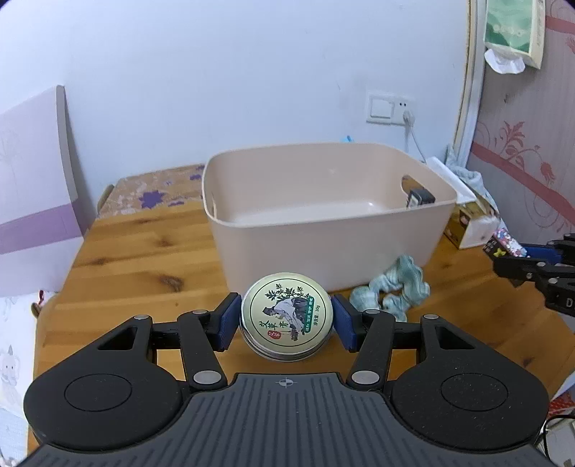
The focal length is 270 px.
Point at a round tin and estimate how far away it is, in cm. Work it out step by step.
Pixel: (286, 322)
Opposite edges: (241, 312), (332, 321)
Size in pixels = √((332 - 241)² + (321 - 312)²) = 91 px
True size ≈ 4.6 cm
Distance from the camera = focal length · true size / size in pixels = 270 · 4.6 / 91 = 13.6 cm
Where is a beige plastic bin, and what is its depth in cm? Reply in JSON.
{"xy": [336, 224], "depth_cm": 22.9}
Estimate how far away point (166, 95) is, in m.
0.515
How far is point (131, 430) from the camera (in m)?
0.037
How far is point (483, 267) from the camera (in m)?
0.343
